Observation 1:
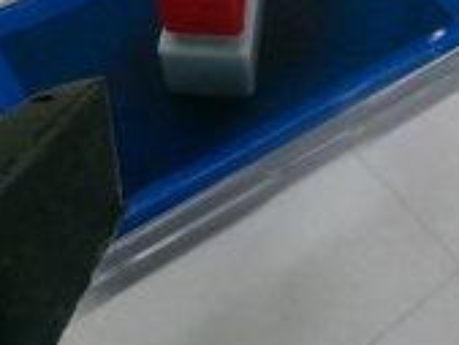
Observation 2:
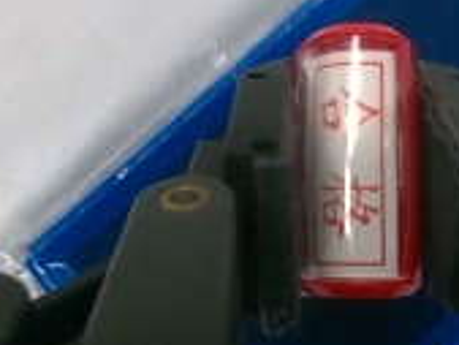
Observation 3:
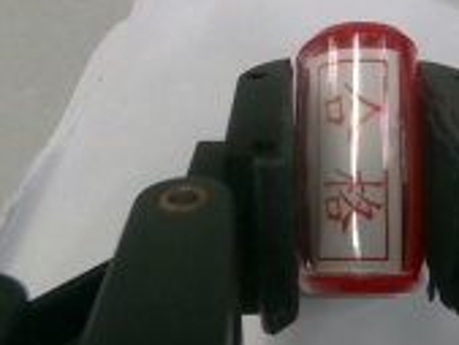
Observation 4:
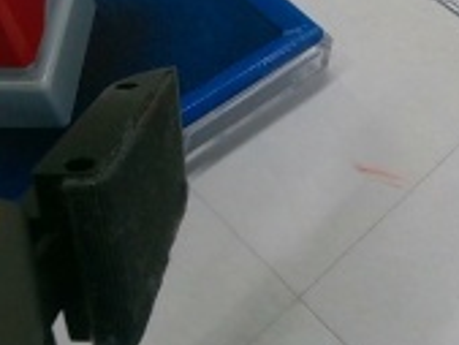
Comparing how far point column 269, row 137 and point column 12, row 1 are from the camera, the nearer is point column 12, row 1.
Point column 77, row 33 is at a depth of 16.4 centimetres.
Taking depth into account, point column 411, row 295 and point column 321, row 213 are 3.1 centimetres apart.
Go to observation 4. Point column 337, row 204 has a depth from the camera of 15.6 centimetres.
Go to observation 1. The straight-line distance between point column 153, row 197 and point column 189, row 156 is 1.5 centimetres.
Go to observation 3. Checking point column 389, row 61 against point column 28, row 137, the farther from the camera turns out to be point column 28, row 137.
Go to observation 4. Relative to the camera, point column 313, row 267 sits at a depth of 14.8 centimetres.
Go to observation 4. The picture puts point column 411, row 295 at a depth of 14.2 centimetres.
